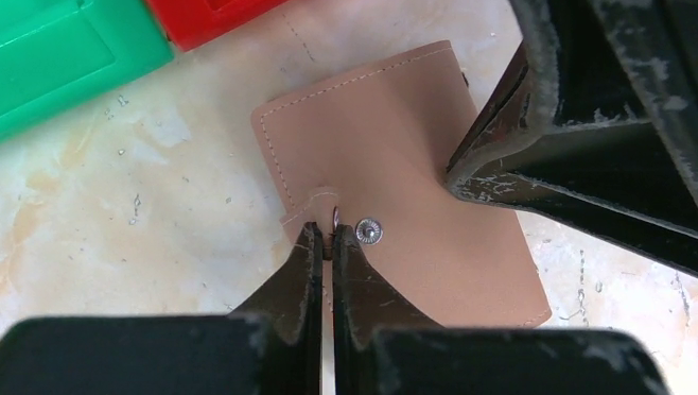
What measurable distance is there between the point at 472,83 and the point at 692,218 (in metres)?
0.10

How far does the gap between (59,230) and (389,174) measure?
0.398 feet

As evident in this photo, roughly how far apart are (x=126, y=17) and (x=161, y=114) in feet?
0.15

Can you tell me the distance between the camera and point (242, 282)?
0.17m

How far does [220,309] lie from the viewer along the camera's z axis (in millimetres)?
168

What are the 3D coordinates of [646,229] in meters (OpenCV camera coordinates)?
(0.072, 0.008, 0.114)

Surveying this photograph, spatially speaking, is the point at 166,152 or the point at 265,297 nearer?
the point at 265,297

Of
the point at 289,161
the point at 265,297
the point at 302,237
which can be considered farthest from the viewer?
the point at 289,161

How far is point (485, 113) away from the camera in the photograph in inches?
4.77

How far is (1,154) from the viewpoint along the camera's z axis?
16.0 cm

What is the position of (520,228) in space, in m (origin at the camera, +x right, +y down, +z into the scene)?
(0.060, 0.011, 0.165)

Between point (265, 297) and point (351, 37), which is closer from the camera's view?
point (265, 297)

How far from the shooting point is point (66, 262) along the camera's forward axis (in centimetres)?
16.3

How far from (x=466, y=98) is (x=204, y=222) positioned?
0.10 m

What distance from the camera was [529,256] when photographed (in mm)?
166

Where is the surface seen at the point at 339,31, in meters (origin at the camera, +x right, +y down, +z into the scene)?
(-0.004, -0.063, 0.171)

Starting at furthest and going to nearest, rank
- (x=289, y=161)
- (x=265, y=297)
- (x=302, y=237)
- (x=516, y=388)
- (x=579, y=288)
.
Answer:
1. (x=579, y=288)
2. (x=289, y=161)
3. (x=302, y=237)
4. (x=265, y=297)
5. (x=516, y=388)

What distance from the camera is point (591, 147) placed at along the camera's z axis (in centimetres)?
9.9

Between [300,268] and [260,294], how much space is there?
0.058 feet

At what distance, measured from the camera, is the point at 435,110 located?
157mm

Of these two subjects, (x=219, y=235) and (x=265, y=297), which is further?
(x=219, y=235)

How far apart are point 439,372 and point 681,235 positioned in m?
0.10

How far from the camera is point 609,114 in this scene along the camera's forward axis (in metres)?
0.07
